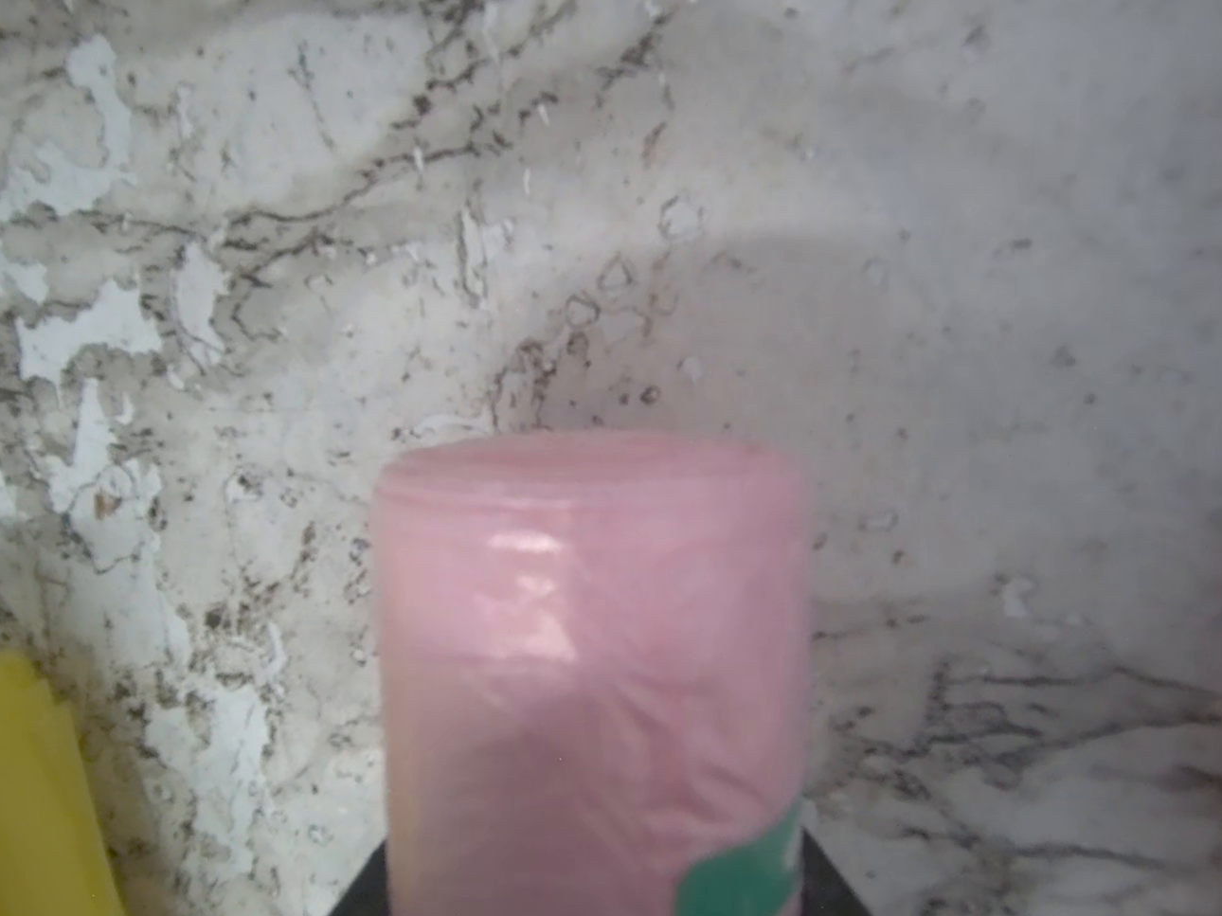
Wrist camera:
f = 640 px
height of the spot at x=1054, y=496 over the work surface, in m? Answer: 0.000 m
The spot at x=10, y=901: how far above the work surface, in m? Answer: 0.023 m
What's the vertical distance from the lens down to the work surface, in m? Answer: 0.098 m
